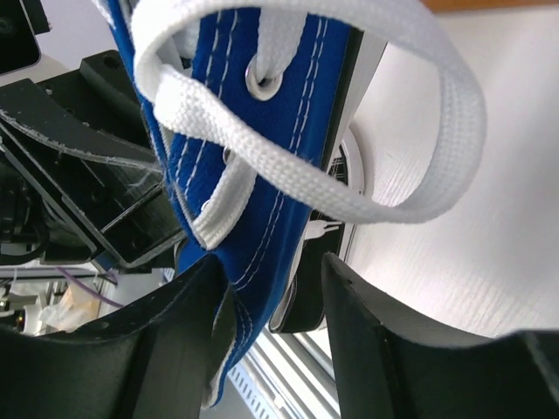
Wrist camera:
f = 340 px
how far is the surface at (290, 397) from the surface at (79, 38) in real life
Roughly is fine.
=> ~74 centimeters
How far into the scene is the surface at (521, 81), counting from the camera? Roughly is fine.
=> ~29 centimeters
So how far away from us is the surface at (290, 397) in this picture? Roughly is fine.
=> ~44 centimeters
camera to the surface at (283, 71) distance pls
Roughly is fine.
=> ~8 centimeters
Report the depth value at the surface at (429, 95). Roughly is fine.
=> ~34 centimeters
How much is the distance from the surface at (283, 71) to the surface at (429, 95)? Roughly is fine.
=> ~32 centimeters
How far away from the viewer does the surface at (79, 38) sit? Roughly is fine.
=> ~66 centimeters
